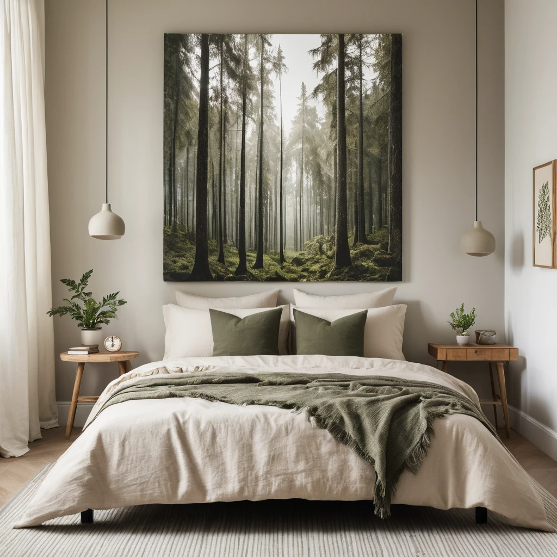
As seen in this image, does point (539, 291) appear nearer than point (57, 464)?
No

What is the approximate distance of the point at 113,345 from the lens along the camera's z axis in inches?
165

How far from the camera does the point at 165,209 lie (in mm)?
4465

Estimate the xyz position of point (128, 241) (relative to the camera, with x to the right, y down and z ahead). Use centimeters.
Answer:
(-124, -30, 450)

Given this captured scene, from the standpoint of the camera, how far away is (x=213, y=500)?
2.47 metres

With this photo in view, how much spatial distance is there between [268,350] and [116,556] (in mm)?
1888

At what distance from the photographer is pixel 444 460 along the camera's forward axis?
2471 mm

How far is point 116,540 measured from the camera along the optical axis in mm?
2436

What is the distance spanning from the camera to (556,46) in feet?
11.7

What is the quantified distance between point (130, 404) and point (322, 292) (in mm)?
2169

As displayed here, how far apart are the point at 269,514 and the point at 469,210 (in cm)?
298

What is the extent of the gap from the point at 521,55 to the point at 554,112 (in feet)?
2.60

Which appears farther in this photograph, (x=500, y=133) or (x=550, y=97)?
(x=500, y=133)

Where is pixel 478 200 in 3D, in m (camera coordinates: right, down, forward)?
(1.65, -0.64, 4.51)

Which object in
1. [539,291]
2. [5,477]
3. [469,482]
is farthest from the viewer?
[539,291]

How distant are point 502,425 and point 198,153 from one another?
329cm

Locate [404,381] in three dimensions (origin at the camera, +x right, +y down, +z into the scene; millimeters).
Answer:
(707, 577, 3059)

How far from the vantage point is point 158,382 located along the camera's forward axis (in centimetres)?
303

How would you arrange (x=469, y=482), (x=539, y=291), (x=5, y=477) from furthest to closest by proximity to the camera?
(x=539, y=291), (x=5, y=477), (x=469, y=482)

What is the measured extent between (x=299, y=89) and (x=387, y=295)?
1.82 meters

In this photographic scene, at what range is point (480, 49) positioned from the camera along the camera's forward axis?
4.48 meters

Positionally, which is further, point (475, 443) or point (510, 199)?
point (510, 199)

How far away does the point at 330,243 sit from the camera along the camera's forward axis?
4512mm
